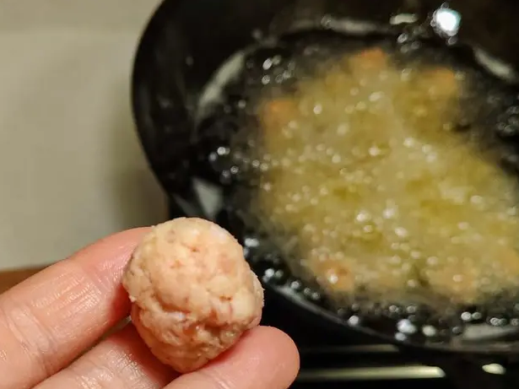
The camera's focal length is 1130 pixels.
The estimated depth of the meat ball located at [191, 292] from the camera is 9.5 inches.
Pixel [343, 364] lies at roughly 12.5 inches from the camera.
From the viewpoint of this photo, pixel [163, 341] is 9.5 inches away.
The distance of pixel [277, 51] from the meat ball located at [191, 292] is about 5.3 inches.
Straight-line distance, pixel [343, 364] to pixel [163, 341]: 3.5 inches.
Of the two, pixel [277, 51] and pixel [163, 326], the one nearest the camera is pixel [163, 326].
